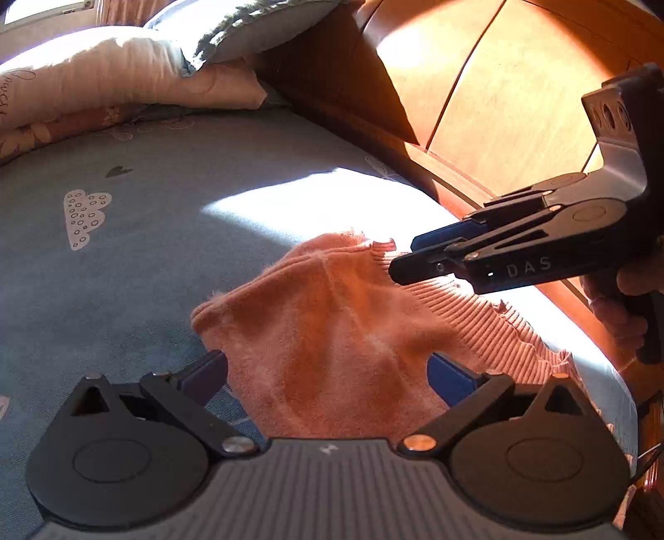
Camera distance of point (539,380)? Measure in inches.
=> 10
Find the depth of point (412,329). Measure in inches.
=> 10
In this picture, how far from the camera is point (194,103)? Measure in inches.
=> 21
